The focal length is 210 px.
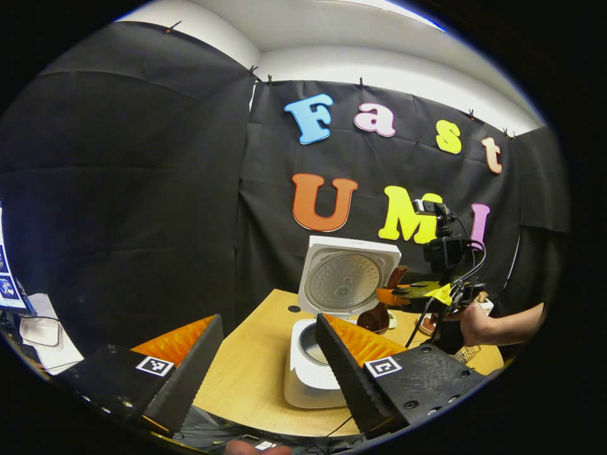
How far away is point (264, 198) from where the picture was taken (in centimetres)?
98.0

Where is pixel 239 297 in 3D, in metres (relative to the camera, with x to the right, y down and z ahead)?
(-0.350, 0.451, 1.027)

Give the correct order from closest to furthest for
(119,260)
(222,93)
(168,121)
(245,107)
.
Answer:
(119,260) → (168,121) → (222,93) → (245,107)

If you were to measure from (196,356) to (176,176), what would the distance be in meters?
0.730

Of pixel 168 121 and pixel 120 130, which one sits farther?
pixel 168 121

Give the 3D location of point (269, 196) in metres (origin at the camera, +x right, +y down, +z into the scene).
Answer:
(-0.166, -0.177, 0.981)

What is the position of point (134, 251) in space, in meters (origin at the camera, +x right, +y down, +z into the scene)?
(-0.552, 0.092, 0.493)

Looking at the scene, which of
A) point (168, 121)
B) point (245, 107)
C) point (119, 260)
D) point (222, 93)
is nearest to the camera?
point (119, 260)

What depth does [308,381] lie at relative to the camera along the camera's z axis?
245mm

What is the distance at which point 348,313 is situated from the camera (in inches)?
19.80

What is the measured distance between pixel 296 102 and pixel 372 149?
513mm

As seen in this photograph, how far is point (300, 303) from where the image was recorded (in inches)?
18.74

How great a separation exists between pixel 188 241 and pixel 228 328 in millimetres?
677

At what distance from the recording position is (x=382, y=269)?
45.7 cm

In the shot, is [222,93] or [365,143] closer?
[222,93]

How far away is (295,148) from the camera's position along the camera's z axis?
0.971m

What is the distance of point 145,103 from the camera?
0.386 metres

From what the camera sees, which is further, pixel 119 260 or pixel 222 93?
pixel 222 93

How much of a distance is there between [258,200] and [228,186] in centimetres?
17.4

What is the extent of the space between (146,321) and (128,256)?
0.317 metres

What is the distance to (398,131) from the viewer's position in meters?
0.894

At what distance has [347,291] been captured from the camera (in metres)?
0.480

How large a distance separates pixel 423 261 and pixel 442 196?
1.320 ft
